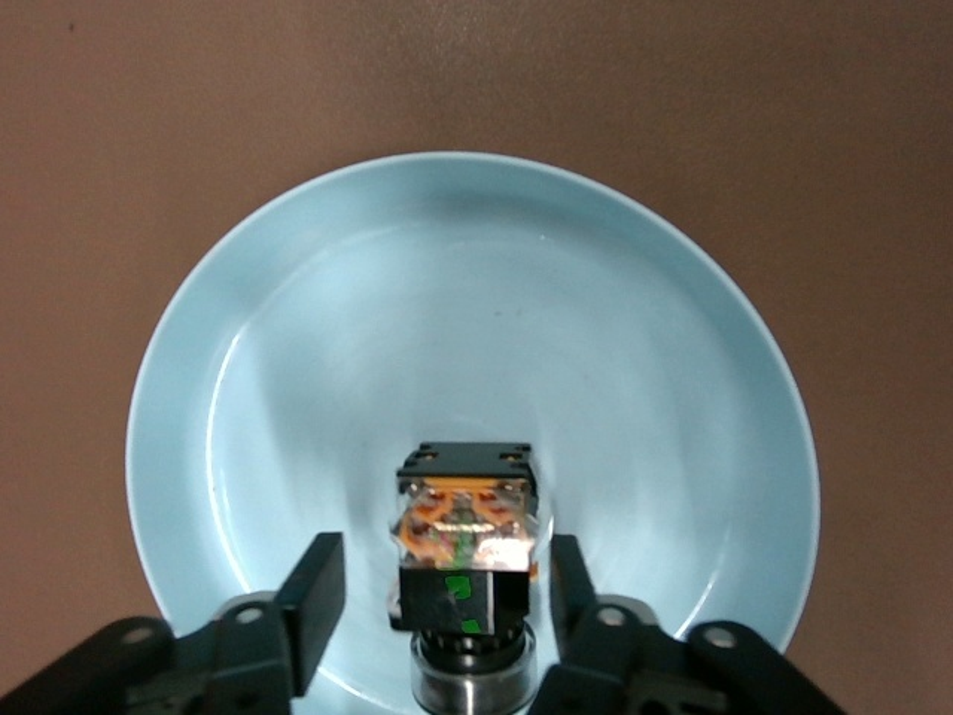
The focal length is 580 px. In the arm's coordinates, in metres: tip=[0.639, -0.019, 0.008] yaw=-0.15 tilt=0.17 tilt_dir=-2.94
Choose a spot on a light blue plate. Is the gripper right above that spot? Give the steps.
Light blue plate: pixel (447, 285)
Spot straight below the gripper: (445, 582)
Gap right in the image ≈ 0.002 m
Gap up in the image ≈ 0.083 m
Image right, in the arm's axes = (cos(yaw), sin(yaw)) = (cos(-0.15), sin(-0.15)) = (0.989, -0.149)
Image up, in the arm's axes = (-sin(yaw), cos(yaw)) = (0.149, 0.989)
Move = gap right * image right + gap up * image up = 0.002 * (0.989, -0.149) + 0.083 * (0.149, 0.989) = (0.014, 0.082) m
New position = tip + move = (0.639, -0.019) + (0.014, 0.082) = (0.653, 0.063) m
Length of the move = sqrt(0.014^2 + 0.082^2) = 0.083 m
Lined up (within 0.02 m)? 0.083 >= 0.02, so no
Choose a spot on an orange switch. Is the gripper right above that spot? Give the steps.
Orange switch: pixel (466, 526)
Spot straight below the gripper: (445, 582)
Gap right in the image ≈ 0.010 m
Gap up in the image ≈ 0.026 m
Image right, in the arm's axes = (cos(yaw), sin(yaw)) = (cos(-0.15), sin(-0.15)) = (0.989, -0.149)
Image up, in the arm's axes = (-sin(yaw), cos(yaw)) = (0.149, 0.989)
Move = gap right * image right + gap up * image up = 0.010 * (0.989, -0.149) + 0.026 * (0.149, 0.989) = (0.014, 0.024) m
New position = tip + move = (0.639, -0.019) + (0.014, 0.024) = (0.653, 0.005) m
Length of the move = sqrt(0.014^2 + 0.024^2) = 0.028 m
Lined up (within 0.02 m)? 0.028 >= 0.02, so no
